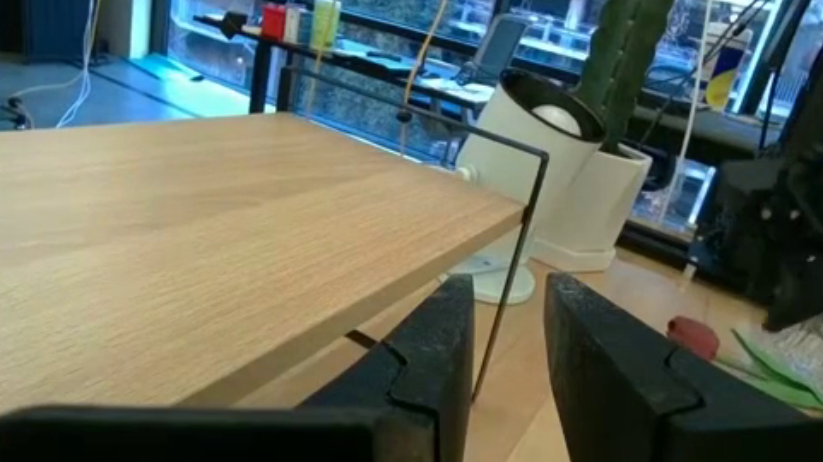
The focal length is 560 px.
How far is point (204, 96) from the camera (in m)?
4.094
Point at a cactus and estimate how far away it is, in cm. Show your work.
Position in the image: (628, 33)
Endpoints: (599, 22), (656, 44)
Size in pixels = sqrt((656 - 599)**2 + (44 - 22)**2) = 61 px
Real size ~ 6.6 cm
Distance from the camera = focal length * real size / size in pixels = 560 * 6.6 / 61 = 60.6 cm
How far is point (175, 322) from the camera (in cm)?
15.5
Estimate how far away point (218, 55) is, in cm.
444.9
